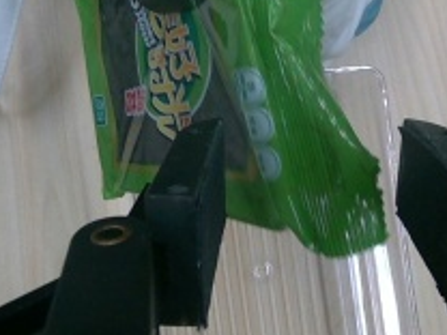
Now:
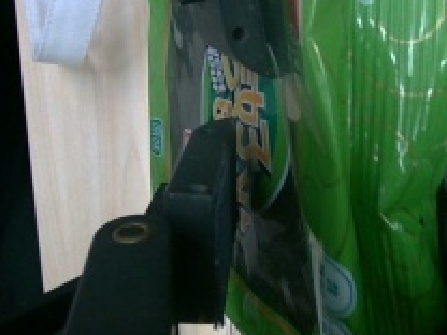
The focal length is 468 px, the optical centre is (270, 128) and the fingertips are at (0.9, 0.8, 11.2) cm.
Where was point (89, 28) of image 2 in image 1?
out of view
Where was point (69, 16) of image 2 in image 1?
out of view
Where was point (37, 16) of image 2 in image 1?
out of view
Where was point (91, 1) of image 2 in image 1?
[0, 49]
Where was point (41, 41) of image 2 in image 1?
out of view
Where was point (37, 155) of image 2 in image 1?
out of view
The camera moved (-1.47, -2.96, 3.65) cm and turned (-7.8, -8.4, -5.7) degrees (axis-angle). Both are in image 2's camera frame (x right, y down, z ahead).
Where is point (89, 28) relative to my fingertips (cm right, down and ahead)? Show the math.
In image 1: out of view, so can't triangulate
Depth by eye ≈ 24.0 cm
Right of the camera = (x − centre x) × depth / focal length = (89 − 270) × 24.0 / 468 = -9.3 cm
Down from the camera = (y − centre y) × depth / focal length = (28 − 128) × 24.0 / 468 = -5.1 cm
From the fingertips = (right, down, depth) − fingertips = (-9.3, -5.1, 24.0) − (0.9, 0.8, 11.2) = (-10.2, -5.9, 12.8) cm
Between the fingers? no
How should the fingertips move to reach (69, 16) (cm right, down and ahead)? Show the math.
In image 1: out of view, so can't triangulate
Depth by eye ≈ 23.2 cm
Right of the camera = (x − centre x) × depth / focal length = (69 − 270) × 23.2 / 468 = -10.0 cm
Down from the camera = (y − centre y) × depth / focal length = (16 − 128) × 23.2 / 468 = -5.6 cm
From the fingertips = (right, down, depth) − fingertips = (-10.0, -5.6, 23.2) − (0.9, 0.8, 11.2) = (-10.9, -6.4, 12.0) cm
Between the fingers? no
